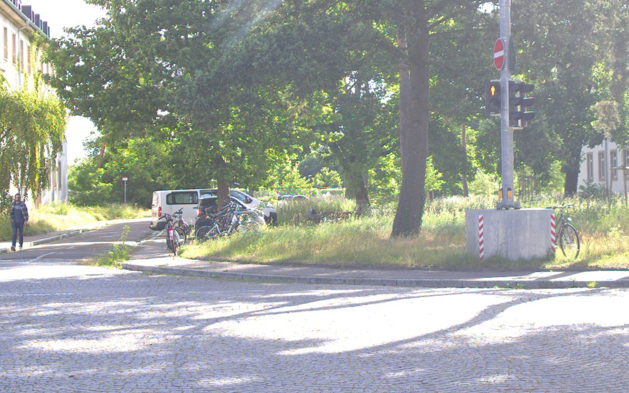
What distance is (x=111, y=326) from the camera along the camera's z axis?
14675 millimetres

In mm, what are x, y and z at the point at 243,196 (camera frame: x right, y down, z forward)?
(-2487, 18, 44774)

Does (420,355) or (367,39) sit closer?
(420,355)

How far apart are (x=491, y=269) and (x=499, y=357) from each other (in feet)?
37.2

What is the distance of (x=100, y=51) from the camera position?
43.2m

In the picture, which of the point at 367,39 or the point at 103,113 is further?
the point at 103,113

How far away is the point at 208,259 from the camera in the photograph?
29003 mm

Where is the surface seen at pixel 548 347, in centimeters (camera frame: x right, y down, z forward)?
(224, 144, 1228)

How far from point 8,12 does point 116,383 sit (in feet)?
201

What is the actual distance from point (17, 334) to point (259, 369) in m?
4.06

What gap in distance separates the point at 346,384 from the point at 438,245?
64.5 feet

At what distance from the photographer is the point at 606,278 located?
69.3 feet

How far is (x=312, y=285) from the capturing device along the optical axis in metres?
21.6

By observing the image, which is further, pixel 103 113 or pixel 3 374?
pixel 103 113

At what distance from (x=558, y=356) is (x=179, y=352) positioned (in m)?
3.57

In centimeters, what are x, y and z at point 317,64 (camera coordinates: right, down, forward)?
(6, -274, 2668)

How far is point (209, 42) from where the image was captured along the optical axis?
41.7 metres

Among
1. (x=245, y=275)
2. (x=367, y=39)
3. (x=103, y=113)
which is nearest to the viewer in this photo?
(x=245, y=275)

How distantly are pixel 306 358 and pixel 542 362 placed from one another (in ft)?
7.04

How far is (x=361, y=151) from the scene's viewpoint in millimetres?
64786

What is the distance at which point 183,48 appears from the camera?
4032 cm

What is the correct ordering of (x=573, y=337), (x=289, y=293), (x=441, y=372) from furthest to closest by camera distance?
1. (x=289, y=293)
2. (x=573, y=337)
3. (x=441, y=372)

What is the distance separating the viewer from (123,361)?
38.3 ft
